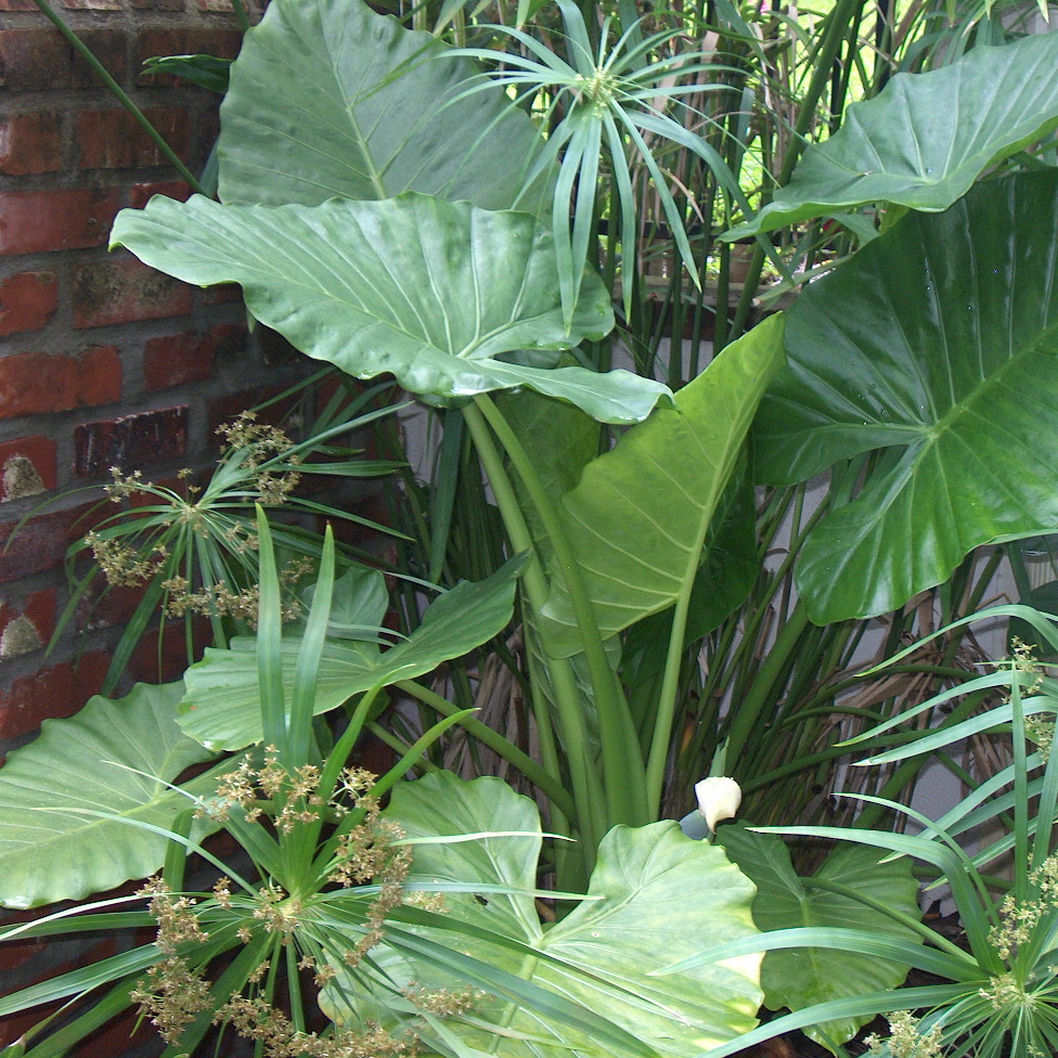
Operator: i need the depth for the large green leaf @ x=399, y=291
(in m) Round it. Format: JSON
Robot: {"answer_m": 1.5}
